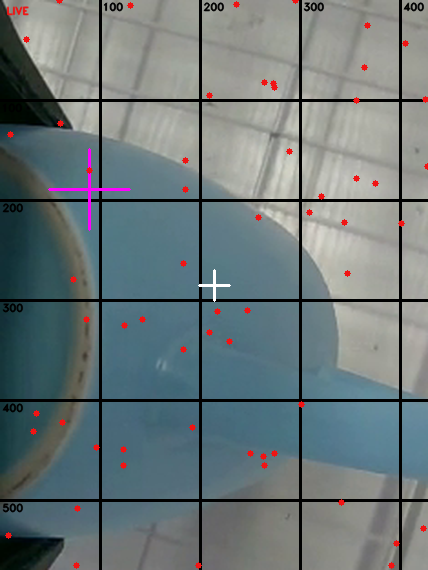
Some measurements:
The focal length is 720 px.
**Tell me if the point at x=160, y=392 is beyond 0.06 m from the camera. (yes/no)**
yes

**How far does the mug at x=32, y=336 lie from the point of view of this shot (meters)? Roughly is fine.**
Around 0.10 m.

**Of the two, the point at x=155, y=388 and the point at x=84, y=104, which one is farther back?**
The point at x=84, y=104 lies farther out.

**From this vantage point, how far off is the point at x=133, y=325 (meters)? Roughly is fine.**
It's 0.10 m away.

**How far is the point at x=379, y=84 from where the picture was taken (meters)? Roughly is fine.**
The camera is 0.32 m from the point at x=379, y=84.

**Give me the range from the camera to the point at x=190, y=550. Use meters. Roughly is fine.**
It's 0.30 m away.

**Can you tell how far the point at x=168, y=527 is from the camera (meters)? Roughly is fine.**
Roughly 0.30 m.

